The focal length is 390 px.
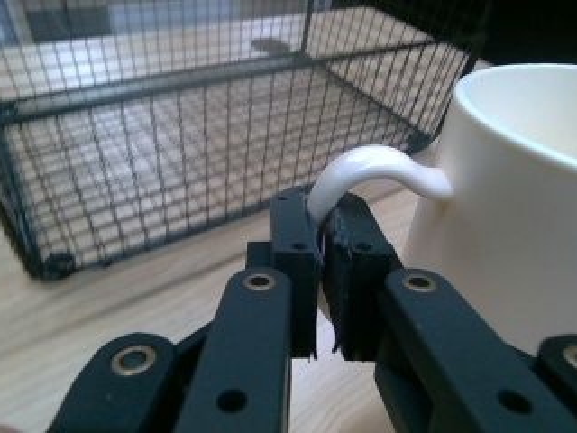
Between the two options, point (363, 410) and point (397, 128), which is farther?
point (397, 128)

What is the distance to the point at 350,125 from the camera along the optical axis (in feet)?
1.200

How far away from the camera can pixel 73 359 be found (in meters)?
0.184

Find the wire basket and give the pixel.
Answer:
(166, 136)

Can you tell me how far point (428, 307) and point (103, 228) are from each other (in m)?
0.222

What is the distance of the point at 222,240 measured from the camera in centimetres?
24.8

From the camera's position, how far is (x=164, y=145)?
31.1cm

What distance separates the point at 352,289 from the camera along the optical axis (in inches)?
3.19

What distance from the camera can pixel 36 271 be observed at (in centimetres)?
20.4

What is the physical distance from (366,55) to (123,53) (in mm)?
311

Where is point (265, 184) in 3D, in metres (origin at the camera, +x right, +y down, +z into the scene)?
(-0.017, -0.023, 0.291)

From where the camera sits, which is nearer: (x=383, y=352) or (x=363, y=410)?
(x=383, y=352)

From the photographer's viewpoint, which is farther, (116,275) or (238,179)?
(238,179)

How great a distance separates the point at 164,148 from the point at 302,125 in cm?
12.4

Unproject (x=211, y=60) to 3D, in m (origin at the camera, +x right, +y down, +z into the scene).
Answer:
(-0.086, -0.174, 0.433)

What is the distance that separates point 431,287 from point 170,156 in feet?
0.867

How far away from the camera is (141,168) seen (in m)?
0.288

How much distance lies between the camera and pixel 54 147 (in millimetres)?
294
